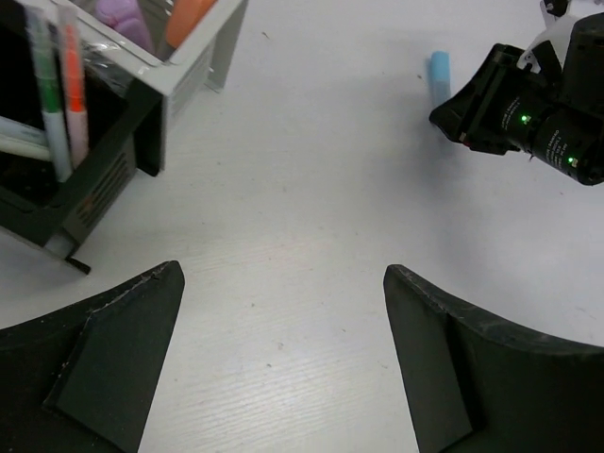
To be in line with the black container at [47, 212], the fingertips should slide 12 cm left.
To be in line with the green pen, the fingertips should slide 13 cm left.
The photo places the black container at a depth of 18 cm.
